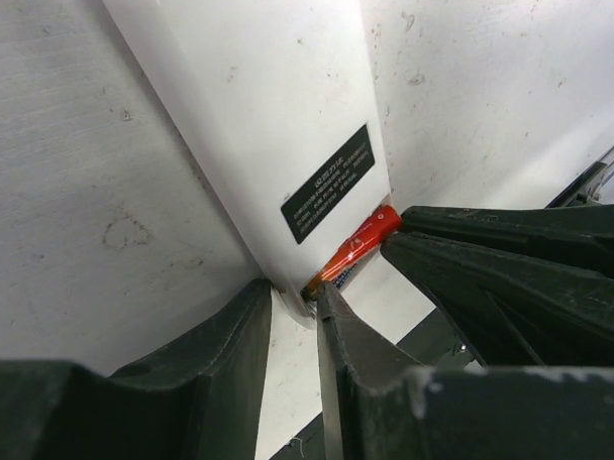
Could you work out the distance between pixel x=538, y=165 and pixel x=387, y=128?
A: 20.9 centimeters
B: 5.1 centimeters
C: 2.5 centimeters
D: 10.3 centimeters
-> A
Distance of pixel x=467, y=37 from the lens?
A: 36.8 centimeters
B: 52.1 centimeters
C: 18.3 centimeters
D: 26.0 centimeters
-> C
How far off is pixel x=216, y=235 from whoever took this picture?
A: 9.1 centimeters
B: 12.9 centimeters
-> B
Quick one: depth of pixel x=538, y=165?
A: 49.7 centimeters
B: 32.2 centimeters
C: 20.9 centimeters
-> B
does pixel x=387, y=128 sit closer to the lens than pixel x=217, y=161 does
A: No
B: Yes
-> A
